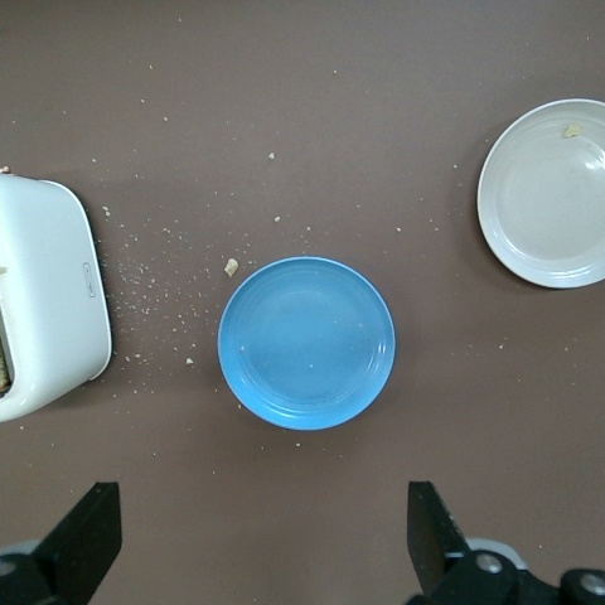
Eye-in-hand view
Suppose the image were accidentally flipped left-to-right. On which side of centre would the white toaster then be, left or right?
right
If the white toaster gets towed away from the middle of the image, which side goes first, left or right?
left
